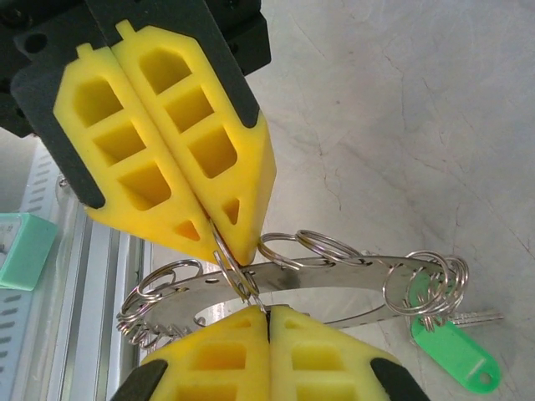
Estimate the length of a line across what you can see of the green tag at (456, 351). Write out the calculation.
True span ≈ 2.1 cm
Opposite edges: (443, 367), (470, 337)
Span in pixels = √((470 - 443)² + (367 - 337)²) = 40 px
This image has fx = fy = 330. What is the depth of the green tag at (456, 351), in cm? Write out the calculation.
Distance = focal length × true span / span in pixels = 330 × 2.1 / 40 = 17.3 cm
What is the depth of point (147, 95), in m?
0.081
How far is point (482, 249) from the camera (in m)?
0.202
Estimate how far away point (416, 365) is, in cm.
18.5
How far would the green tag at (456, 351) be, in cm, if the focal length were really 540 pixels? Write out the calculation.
Distance = focal length × true span / span in pixels = 540 × 2.1 / 40 = 28.4 cm
